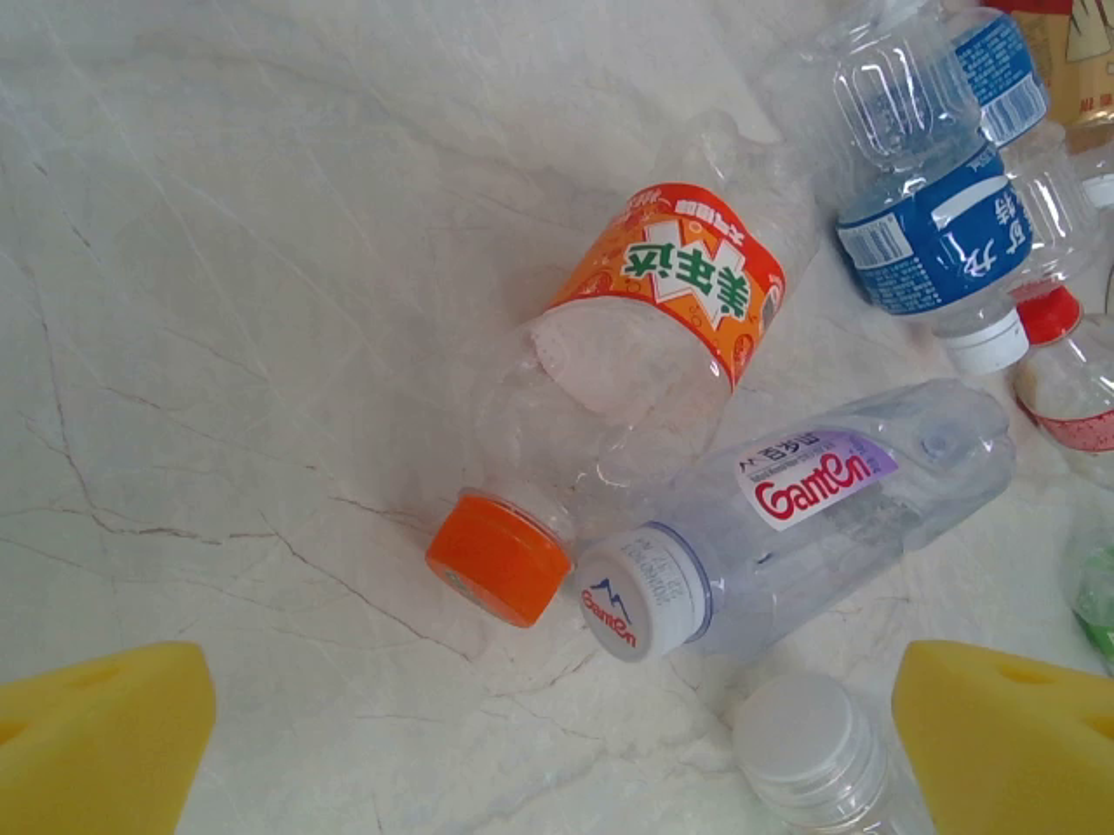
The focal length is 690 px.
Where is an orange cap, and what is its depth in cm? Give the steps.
Pixel: (489, 552)
Edge pixels: (445, 522), (552, 593)
Size in pixels = sqrt((552 - 445)^2 + (593 - 522)^2) = 128 px
Real size: about 2.8 cm
Depth = focal length * real size / size in pixels = 690 * 2.8 / 128 = 15.1 cm
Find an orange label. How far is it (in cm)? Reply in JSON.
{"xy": [679, 253], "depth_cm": 16.3}
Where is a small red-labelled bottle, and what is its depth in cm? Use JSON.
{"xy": [1066, 374], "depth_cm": 34.3}
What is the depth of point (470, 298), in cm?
19.4
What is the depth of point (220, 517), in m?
0.151
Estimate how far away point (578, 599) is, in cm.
18.5
